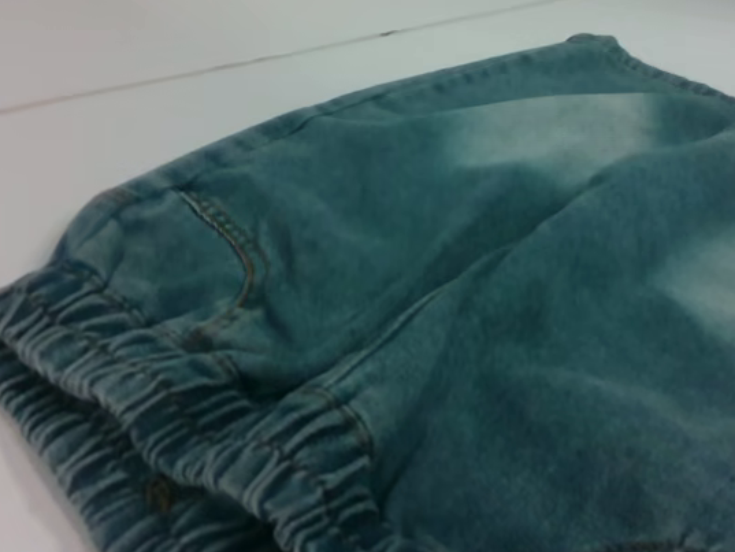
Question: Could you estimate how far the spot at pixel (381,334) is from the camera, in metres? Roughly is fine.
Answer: 0.31 metres

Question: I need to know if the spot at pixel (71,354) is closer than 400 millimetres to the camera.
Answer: yes

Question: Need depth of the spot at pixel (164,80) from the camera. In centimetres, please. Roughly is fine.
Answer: 48 centimetres

